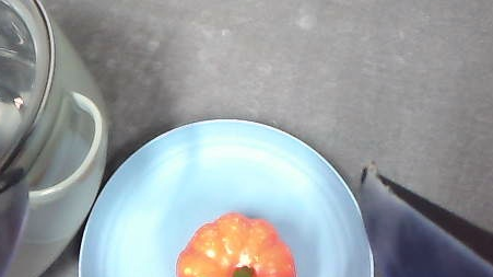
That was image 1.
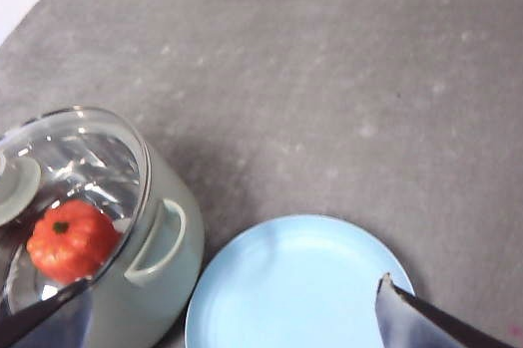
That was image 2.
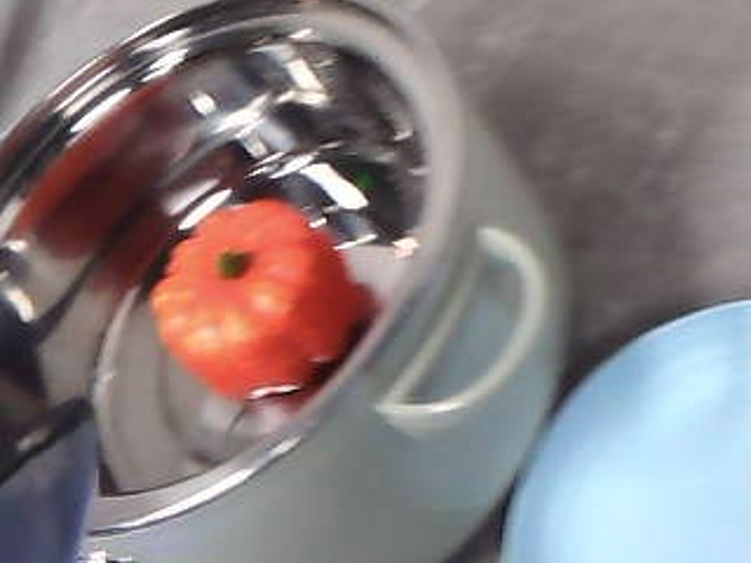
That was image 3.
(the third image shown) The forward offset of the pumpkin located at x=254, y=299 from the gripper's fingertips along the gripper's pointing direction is 240 millimetres.
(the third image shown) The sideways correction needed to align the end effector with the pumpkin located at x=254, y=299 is 65 millimetres to the left.
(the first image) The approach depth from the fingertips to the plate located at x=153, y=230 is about 191 millimetres.
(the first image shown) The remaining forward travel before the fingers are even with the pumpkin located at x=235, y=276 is 118 millimetres.
